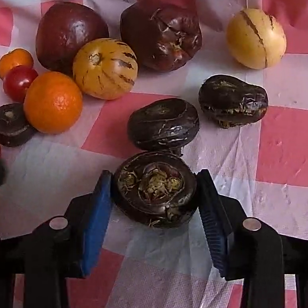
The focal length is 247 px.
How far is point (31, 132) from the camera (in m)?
0.172
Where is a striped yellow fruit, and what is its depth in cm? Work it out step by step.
Position in the image: (104, 67)
Edges: (72, 69), (137, 69)
Span in the image = 137 − 72 = 65 px
Real span ≈ 4.5 cm
Depth = focal length × real span ÷ span in the image = 247 × 4.5 ÷ 65 = 17.1 cm
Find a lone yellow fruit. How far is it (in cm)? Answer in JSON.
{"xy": [256, 37], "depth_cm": 14.5}
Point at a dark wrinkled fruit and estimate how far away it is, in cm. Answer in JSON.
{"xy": [155, 189], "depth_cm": 10.5}
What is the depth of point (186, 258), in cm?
10.5
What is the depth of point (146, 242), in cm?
11.4
